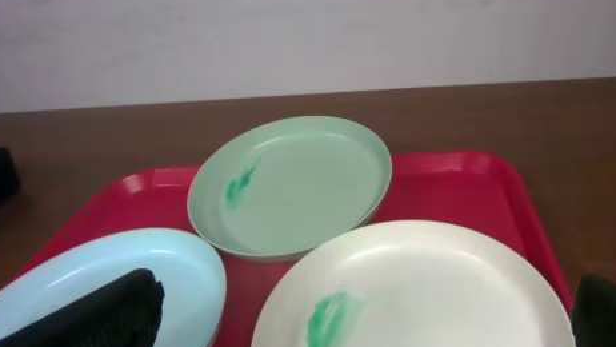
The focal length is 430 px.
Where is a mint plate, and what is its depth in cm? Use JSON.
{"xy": [291, 184], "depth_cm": 42.6}
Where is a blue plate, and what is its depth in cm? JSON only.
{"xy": [68, 283], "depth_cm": 33.1}
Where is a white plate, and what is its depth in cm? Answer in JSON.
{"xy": [416, 304], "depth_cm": 28.4}
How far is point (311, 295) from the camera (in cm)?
29.0
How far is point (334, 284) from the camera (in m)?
0.299
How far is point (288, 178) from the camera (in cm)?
43.2
